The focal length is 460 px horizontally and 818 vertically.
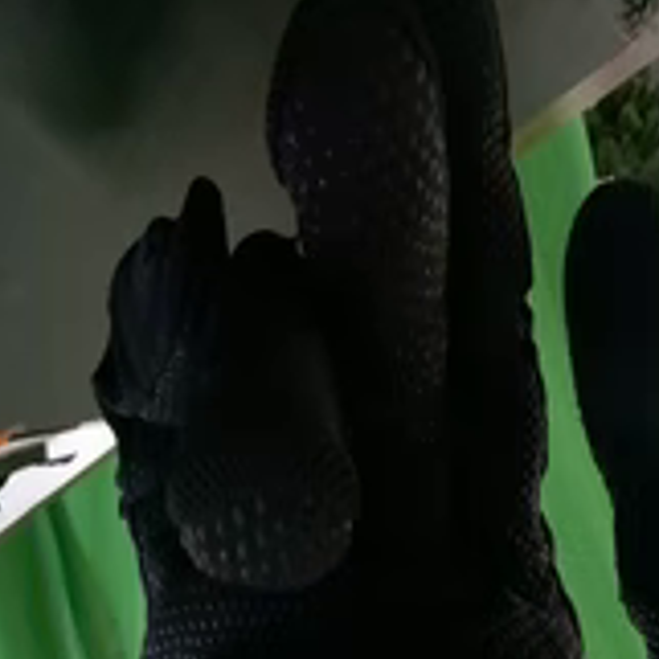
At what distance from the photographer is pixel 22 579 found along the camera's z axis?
1277 mm

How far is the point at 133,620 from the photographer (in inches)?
51.88

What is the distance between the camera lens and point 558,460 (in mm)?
1299

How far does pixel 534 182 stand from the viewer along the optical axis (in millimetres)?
1361

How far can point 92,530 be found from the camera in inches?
51.91

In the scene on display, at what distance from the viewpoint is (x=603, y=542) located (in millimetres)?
1286

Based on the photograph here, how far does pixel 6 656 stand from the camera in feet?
4.069

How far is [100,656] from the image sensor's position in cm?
130.2

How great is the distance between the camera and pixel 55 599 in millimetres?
1292

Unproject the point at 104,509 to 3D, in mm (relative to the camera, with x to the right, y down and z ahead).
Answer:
(-626, 282, 1325)
